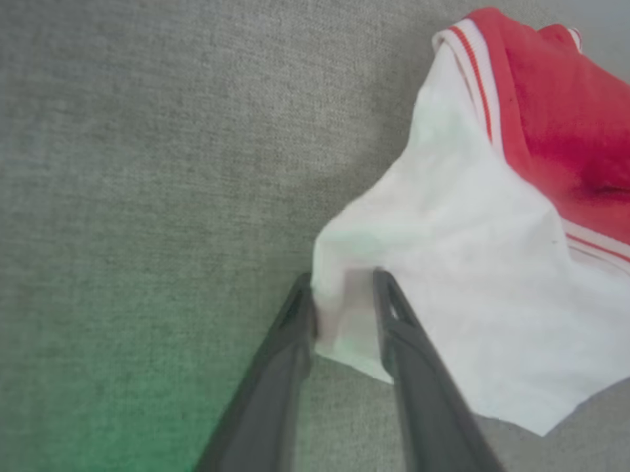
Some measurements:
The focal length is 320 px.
ok so the point at [237, 31] and the point at [40, 406], which one is further away from the camera in this shot
=> The point at [237, 31].
distance camera the point at [270, 160]
=> About 10.9 centimeters.
Which object, the point at [355, 131] or the point at [106, 331], has more distance to the camera?
=> The point at [355, 131].
